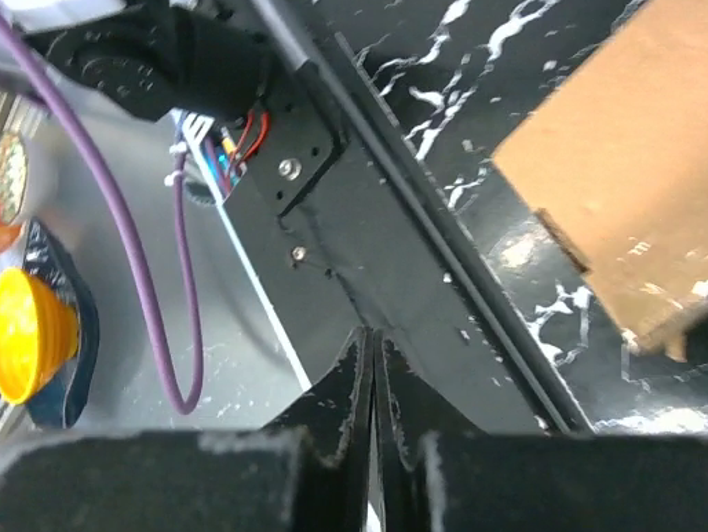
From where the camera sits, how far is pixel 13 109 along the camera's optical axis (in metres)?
0.696

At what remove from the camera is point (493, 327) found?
10.64 inches

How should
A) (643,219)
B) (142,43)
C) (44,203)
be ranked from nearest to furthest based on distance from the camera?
(643,219), (142,43), (44,203)

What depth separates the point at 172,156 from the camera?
0.453m

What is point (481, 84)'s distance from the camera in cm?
27.5

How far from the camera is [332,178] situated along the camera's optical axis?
33.8cm

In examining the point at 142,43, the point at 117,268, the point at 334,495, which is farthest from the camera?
the point at 117,268

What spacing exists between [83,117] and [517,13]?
457mm

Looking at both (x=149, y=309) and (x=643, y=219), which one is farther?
(x=149, y=309)

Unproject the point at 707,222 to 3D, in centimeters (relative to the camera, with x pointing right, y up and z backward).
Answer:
(11.3, 1.4, -16.6)

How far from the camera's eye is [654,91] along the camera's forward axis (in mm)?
176

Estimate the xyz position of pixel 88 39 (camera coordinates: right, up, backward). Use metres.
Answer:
(-0.125, 0.107, -0.259)

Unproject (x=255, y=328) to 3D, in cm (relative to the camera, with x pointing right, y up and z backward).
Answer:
(-6.9, -4.4, -38.2)

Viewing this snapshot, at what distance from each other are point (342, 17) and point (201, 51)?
0.292 ft

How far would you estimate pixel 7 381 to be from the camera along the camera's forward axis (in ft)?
1.719

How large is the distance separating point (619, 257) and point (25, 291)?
0.512 meters

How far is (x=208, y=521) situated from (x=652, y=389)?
0.777 feet

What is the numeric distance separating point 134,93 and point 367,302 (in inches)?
6.82

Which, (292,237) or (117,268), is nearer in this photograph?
(292,237)

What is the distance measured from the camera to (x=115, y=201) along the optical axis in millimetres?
242

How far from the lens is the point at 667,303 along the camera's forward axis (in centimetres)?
17.2

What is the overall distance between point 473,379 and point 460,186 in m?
0.101
